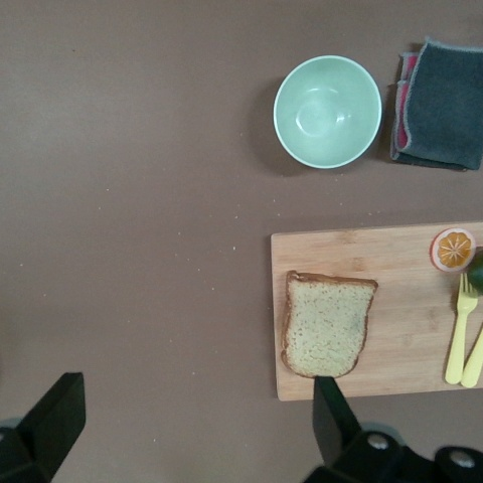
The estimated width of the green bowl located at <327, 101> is 117 millimetres.
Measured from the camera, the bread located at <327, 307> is 499 millimetres away.
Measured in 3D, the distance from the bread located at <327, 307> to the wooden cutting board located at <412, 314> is 122 millimetres.
